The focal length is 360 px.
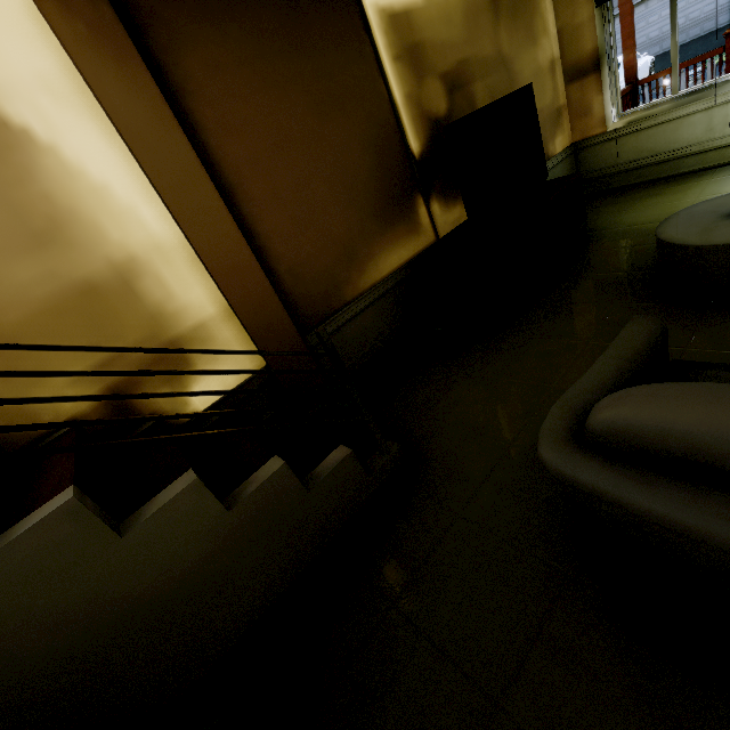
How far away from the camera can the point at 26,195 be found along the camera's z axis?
5.62 feet

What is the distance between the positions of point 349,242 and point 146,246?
139 centimetres

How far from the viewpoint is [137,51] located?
6.10 feet

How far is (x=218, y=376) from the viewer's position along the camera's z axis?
2352mm

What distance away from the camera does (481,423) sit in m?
2.20

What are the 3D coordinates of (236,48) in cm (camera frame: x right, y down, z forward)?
(-77, -189, 218)

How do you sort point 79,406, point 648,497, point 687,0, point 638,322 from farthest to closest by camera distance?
point 687,0 → point 79,406 → point 638,322 → point 648,497

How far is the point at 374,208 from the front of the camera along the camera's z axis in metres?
2.94

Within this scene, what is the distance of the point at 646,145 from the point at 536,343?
3493 mm

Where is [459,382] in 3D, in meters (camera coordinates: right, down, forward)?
(0.68, 0.13, 2.64)

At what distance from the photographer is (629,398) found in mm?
832

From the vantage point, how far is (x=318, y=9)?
2.46 m

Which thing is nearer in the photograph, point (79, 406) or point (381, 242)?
point (79, 406)

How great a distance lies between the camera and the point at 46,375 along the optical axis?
1.10 metres

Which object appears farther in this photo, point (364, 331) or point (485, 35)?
point (485, 35)

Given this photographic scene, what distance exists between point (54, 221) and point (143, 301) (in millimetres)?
513

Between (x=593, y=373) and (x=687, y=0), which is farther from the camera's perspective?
(x=687, y=0)

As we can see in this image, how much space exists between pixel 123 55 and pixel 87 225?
864mm

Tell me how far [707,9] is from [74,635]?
27.6m

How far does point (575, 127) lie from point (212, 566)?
5.90m

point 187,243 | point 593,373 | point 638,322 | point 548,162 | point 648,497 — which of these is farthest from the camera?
point 548,162

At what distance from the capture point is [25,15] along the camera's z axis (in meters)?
1.64

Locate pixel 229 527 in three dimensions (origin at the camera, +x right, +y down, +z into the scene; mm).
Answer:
(-546, 656, 1474)
